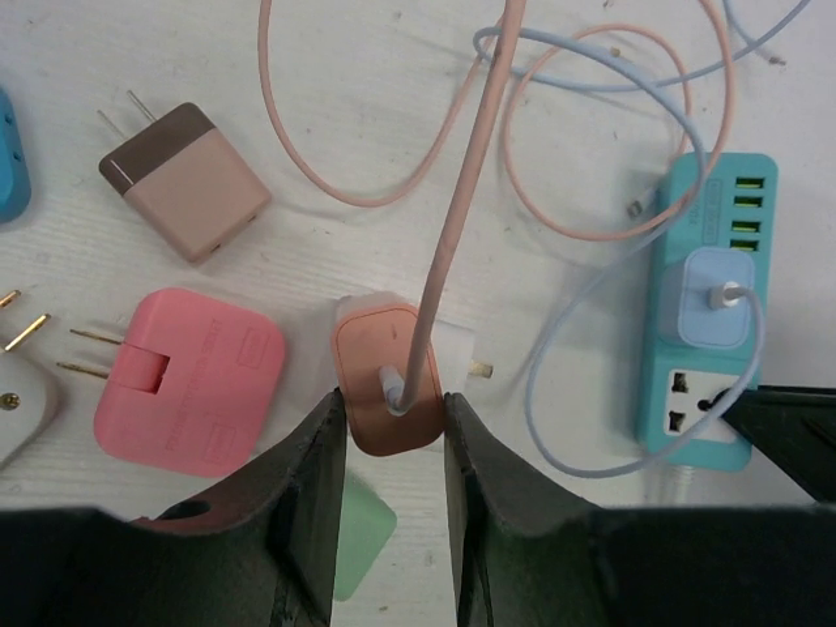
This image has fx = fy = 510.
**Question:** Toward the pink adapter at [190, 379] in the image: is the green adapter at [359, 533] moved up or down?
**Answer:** up

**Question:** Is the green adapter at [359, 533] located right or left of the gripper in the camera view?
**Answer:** left

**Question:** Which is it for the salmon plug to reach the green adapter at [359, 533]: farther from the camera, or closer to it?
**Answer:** farther

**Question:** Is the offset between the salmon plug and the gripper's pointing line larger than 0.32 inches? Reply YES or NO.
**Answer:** YES

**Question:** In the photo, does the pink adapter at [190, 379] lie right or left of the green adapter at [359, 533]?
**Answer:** left

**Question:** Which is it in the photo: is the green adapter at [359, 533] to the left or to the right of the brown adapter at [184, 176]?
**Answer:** right

